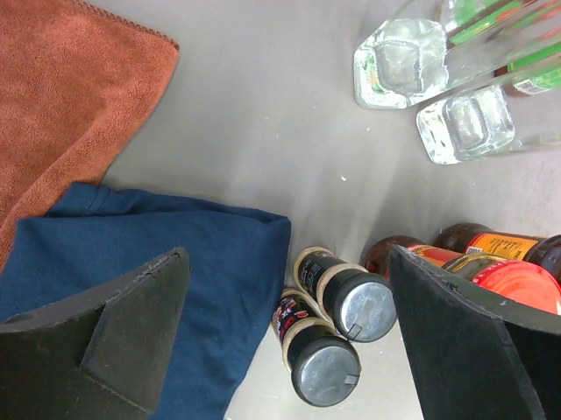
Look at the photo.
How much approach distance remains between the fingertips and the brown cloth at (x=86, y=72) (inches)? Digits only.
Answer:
6
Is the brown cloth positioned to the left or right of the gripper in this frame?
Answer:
left
